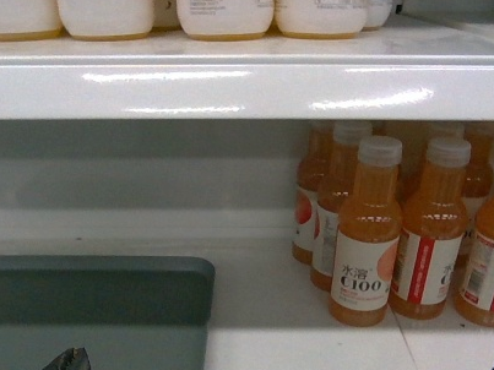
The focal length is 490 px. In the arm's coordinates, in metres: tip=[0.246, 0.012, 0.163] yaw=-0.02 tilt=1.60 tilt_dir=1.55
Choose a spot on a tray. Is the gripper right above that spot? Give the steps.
Tray: at (150, 357)
Spot straight below the gripper: below the image
Gap right in the image ~ -0.098 m
Gap up in the image ~ 0.290 m
Image right, in the arm's axes = (cos(yaw), sin(yaw)) = (cos(-0.02), sin(-0.02)) = (1.000, -0.020)
Image up, in the arm's axes = (-sin(yaw), cos(yaw)) = (0.020, 1.000)
Move = gap right * image right + gap up * image up = -0.098 * (1.000, -0.020) + 0.290 * (0.020, 1.000) = (-0.092, 0.292) m
Target = tip + move = (0.246, 0.012) + (-0.092, 0.292) = (0.154, 0.304) m
Distance to move = sqrt((-0.092)**2 + 0.292**2) = 0.306 m
Lined up (within 0.02 m)? 0.306 >= 0.02, so no
